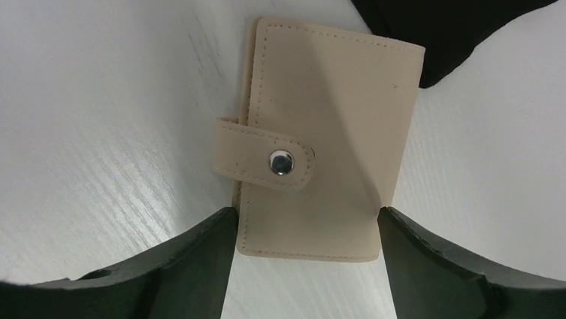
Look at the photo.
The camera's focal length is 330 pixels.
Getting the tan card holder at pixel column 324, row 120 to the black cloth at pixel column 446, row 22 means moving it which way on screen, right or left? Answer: right
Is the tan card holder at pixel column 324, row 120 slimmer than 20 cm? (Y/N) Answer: Y
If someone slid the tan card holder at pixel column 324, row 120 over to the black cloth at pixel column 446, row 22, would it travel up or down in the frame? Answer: up
